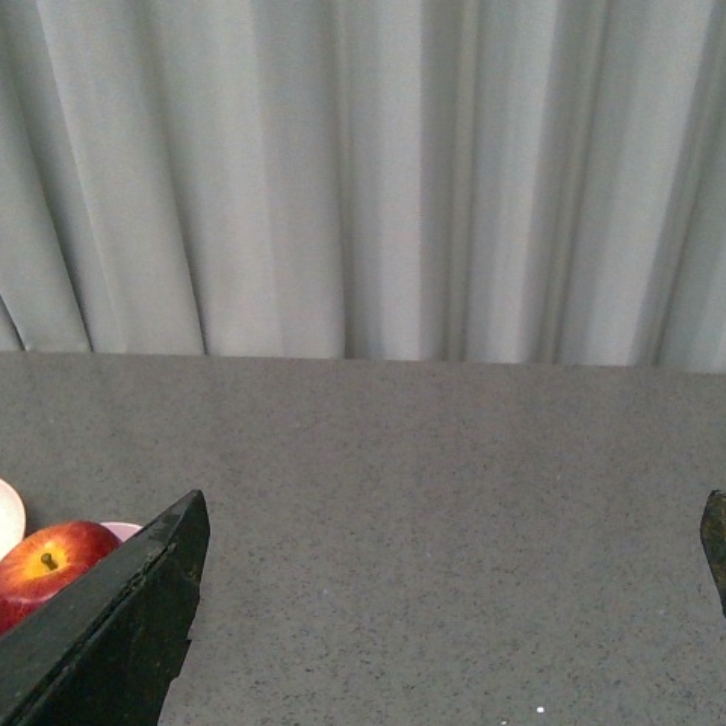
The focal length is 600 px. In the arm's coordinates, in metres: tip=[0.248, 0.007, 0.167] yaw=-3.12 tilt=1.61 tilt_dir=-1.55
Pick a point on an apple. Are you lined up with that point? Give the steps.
Apple: at (58, 552)
Where the gripper would land, going straight down: below the image
Gap right in the image ≈ -0.211 m
Gap up in the image ≈ 0.183 m
Image right, in the arm's axes = (cos(yaw), sin(yaw)) = (cos(-3.12), sin(-3.12)) = (-1.000, -0.022)
Image up, in the arm's axes = (-sin(yaw), cos(yaw)) = (0.022, -1.000)
Move = gap right × image right + gap up × image up = -0.211 × (-1.000, -0.022) + 0.183 × (0.022, -1.000) = (0.215, -0.178) m
New position = tip + move = (0.248, 0.007) + (0.215, -0.178) = (0.463, -0.171) m
Length of the move = √(0.215² + (-0.178)²) = 0.279 m
Lined up (within 0.02 m)? 0.279 ≥ 0.02, so no
